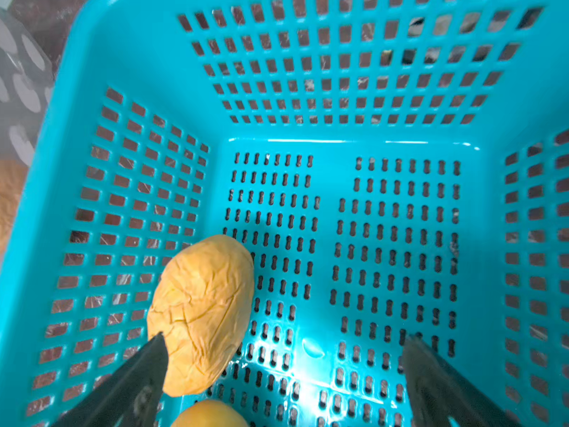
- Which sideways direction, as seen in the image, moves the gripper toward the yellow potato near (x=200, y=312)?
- Left
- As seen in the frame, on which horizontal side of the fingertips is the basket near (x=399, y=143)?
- Right
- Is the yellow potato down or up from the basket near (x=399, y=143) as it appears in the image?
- Down
